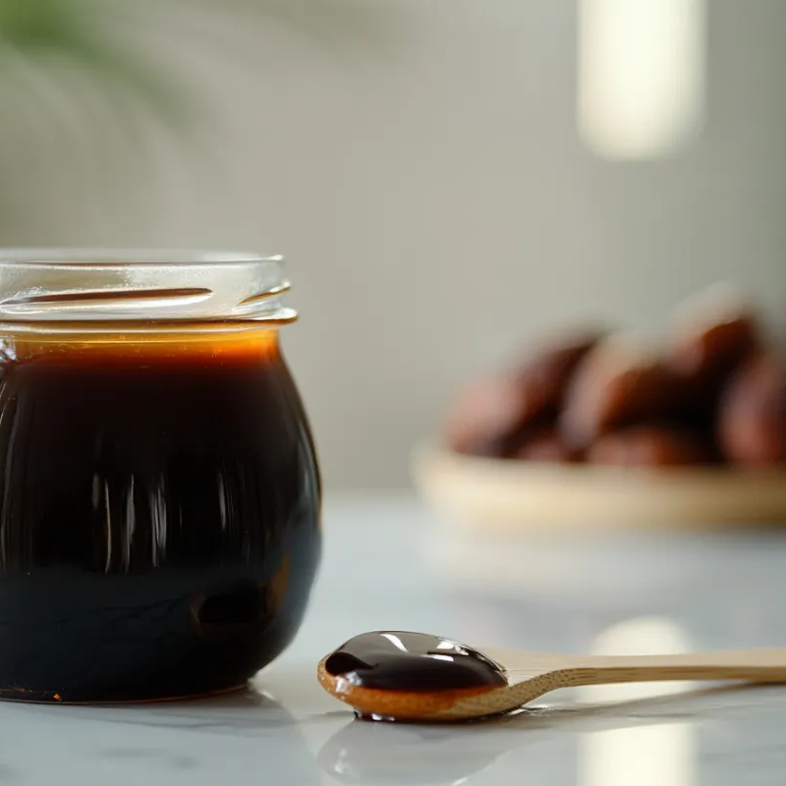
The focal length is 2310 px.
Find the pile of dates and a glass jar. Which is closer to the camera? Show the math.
Pile of dates: pixel (645, 397), depth: about 69.3 cm
Glass jar: pixel (90, 477), depth: about 41.1 cm
Comparison: 41.1 < 69.3
Answer: glass jar
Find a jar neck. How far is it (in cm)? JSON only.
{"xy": [103, 346], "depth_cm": 41.7}
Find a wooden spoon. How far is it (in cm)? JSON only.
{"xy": [529, 673], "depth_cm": 42.7}
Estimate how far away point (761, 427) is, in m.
0.676
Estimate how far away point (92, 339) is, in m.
0.417
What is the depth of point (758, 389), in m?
0.691
